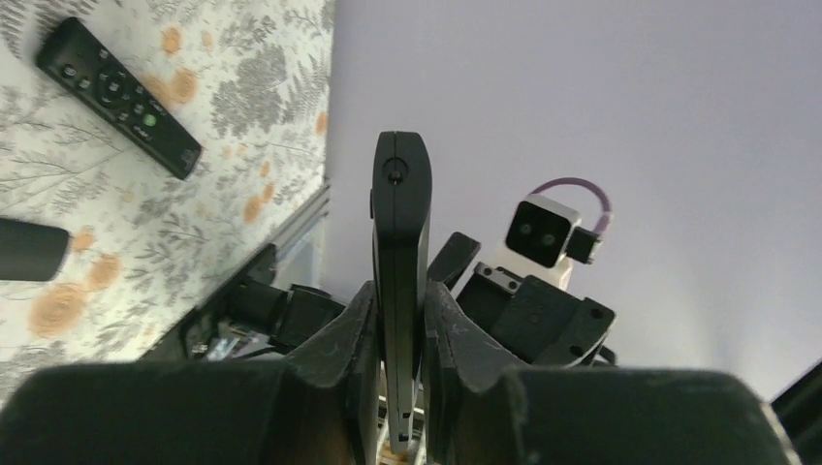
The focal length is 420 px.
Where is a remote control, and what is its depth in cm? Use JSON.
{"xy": [76, 60], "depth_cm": 25.8}
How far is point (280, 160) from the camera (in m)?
0.585
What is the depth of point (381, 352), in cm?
11.2
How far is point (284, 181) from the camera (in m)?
0.617
